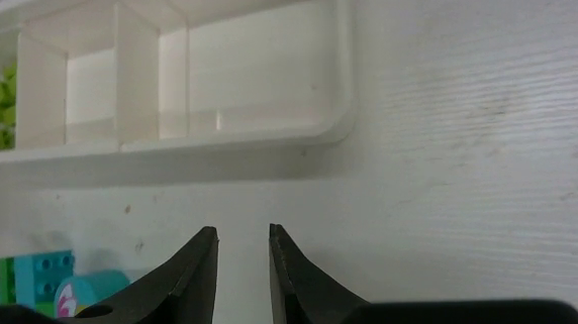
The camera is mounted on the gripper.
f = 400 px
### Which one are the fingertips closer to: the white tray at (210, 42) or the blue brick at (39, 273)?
white tray

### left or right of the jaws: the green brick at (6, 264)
left

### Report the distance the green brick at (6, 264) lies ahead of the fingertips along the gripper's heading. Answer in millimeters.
53

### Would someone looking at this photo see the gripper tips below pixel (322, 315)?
no

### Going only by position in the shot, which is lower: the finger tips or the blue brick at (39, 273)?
the blue brick at (39, 273)

